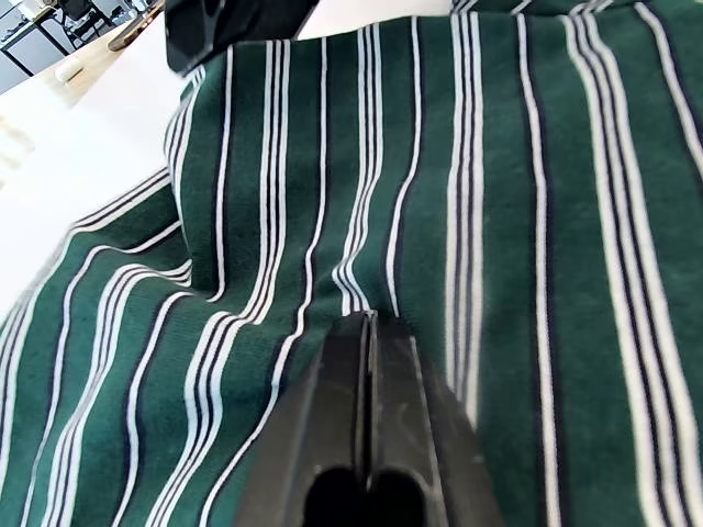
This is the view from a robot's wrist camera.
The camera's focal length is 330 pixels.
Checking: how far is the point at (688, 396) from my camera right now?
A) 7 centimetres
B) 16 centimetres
A) 7 centimetres
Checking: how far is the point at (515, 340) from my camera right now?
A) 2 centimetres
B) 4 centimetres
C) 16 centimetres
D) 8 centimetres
D) 8 centimetres
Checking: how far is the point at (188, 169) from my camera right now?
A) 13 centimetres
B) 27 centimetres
A) 13 centimetres
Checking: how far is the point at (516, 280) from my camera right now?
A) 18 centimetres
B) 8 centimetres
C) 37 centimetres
B) 8 centimetres
